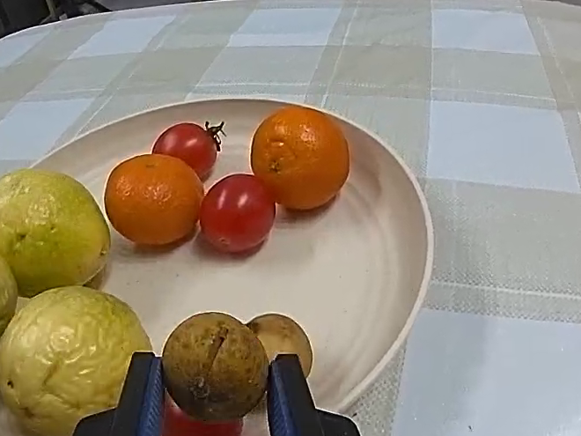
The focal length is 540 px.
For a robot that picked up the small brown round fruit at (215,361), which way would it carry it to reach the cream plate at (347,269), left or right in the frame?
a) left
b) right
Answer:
b
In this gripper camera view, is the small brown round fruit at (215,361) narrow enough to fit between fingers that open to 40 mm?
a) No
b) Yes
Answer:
b
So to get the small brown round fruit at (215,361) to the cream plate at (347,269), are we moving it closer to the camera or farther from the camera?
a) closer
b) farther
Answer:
b
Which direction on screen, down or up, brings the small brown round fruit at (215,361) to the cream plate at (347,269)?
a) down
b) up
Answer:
b
